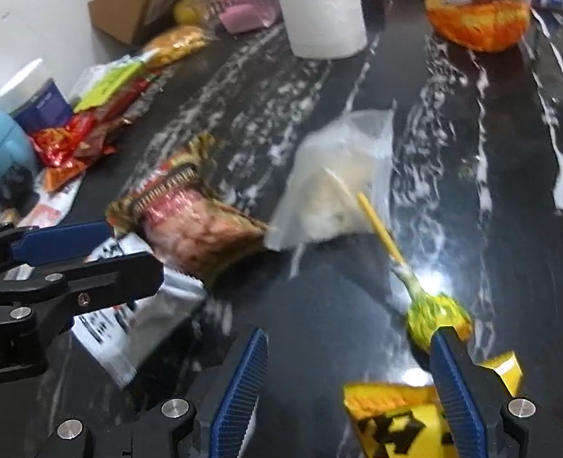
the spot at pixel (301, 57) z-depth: 0.34m
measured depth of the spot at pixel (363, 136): 0.19m
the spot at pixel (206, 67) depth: 0.39m
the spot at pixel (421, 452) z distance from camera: 0.10m
